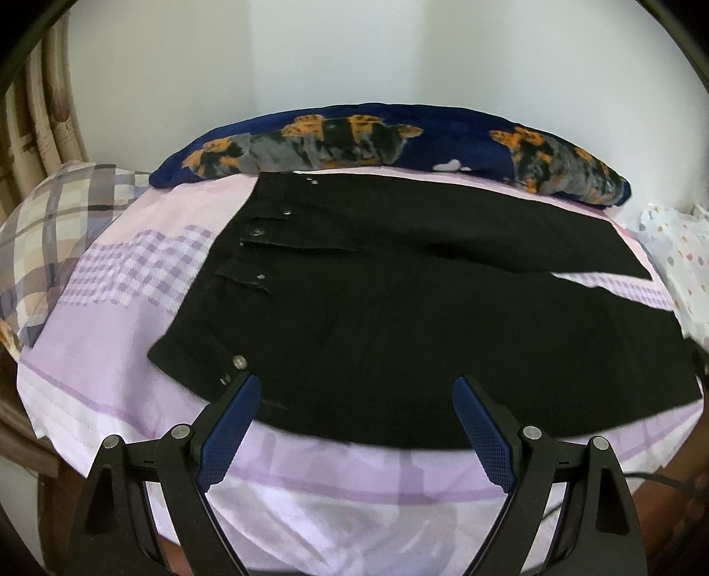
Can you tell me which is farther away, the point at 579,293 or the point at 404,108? the point at 404,108
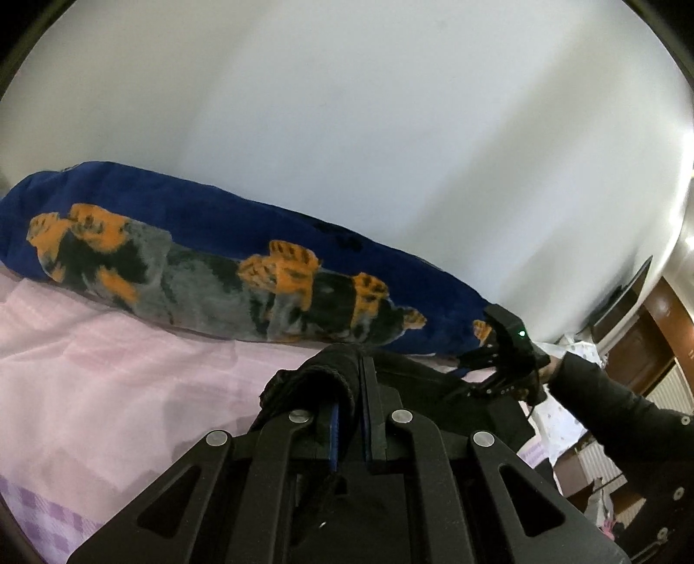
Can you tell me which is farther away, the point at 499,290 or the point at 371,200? the point at 499,290
